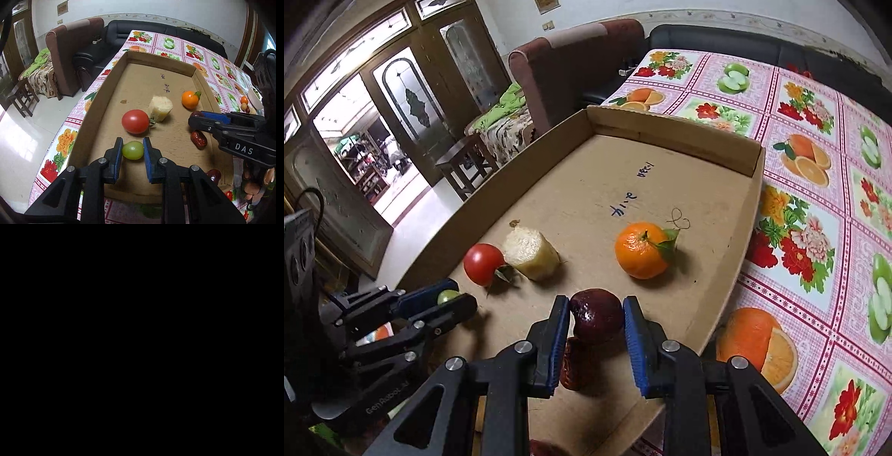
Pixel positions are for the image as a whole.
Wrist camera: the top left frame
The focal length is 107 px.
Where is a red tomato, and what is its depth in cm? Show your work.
Position in the image: (135, 121)
Edge pixels: (124, 113), (147, 129)
Size in pixels = sqrt((147 - 124)^2 + (129 - 113)^2) = 28 px
True size ≈ 3.6 cm
Depth = focal length * true size / size in pixels = 107 * 3.6 / 28 = 13.8 cm
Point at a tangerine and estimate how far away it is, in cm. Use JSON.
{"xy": [189, 101], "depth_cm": 16.9}
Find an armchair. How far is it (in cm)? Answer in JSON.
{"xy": [69, 56], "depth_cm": 91.9}
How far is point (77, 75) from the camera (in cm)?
119.7
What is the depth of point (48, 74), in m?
0.978
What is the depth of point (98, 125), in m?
0.149
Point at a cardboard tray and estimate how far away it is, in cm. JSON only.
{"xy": [110, 89], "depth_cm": 18.5}
